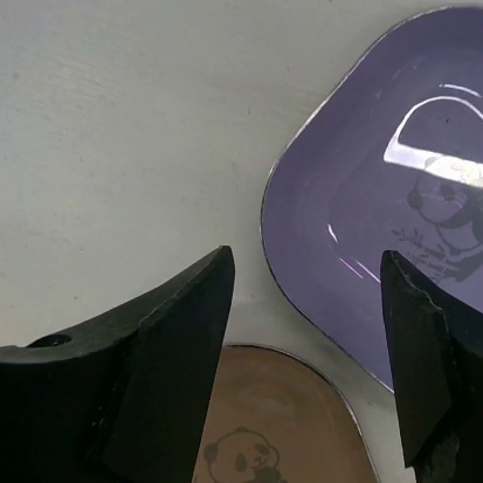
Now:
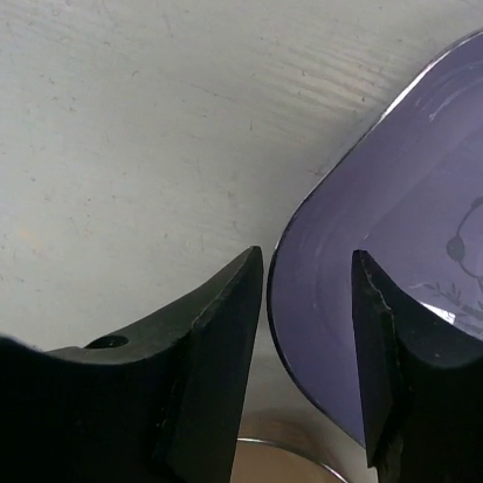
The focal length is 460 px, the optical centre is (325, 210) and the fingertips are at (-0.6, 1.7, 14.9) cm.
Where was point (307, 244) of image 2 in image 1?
[294, 198]
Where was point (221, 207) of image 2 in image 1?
[227, 175]
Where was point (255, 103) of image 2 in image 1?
[251, 93]
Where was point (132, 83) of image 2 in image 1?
[158, 82]
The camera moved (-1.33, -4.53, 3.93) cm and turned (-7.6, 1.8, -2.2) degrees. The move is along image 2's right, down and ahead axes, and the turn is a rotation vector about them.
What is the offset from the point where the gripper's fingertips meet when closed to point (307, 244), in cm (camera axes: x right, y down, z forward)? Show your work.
Same point in image 1: (294, 198)
Lens distortion: small
With the camera's turn undone = (294, 198) rotated by (7.6, -1.8, 2.2) degrees = (281, 135)
Shift in y = 135 − 244 = -109 px
Pixels from centre = 135 − 210 = -75 px
Depth = (focal length × move down − pixels from centre × move ahead) ÷ shift = (460 × (-4.53) − (-75) × 3.93) ÷ (-109) = (-2083.8 − (-294.75)) ÷ (-109) = -1789.05 ÷ (-109) = 16.4 cm
Right of the camera = (x − centre x) × depth ÷ focal length = (307 − 325) × 16.4 ÷ 460 = -0.6 cm
Down from the camera = (y − centre y) × depth ÷ focal length = (244 − 210) × 16.4 ÷ 460 = 1.2 cm
Offset = (right, down, depth) − fingertips = (-0.6, 1.2, 16.4) − (-0.6, 1.7, 14.9) = (0.0, -0.5, 1.5) cm
Between the fingers? maybe
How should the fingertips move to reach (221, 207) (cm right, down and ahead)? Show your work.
Same point in image 1: (227, 175)
Lens distortion: small
With the camera's turn undone = (227, 175) rotated by (7.6, -1.8, 2.2) degrees = (212, 108)
Shift in y = 108 − 207 = -99 px
Pixels from centre = 108 − 210 = -102 px
Depth = (focal length × move down − pixels from centre × move ahead) ÷ shift = (460 × (-4.53) − (-102) × 3.93) ÷ (-99) = (-2083.8 − (-400.86)) ÷ (-99) = -1682.94 ÷ (-99) = 17.0 cm
Right of the camera = (x − centre x) × depth ÷ focal length = (221 − 325) × 17.0 ÷ 460 = -3.8 cm
Down from the camera = (y − centre y) × depth ÷ focal length = (207 − 210) × 17.0 ÷ 460 = -0.1 cm
Offset = (right, down, depth) − fingertips = (-3.8, -0.1, 17.0) − (-0.6, 1.7, 14.9) = (-3.2, -1.8, 2.1) cm
Between the fingers? no
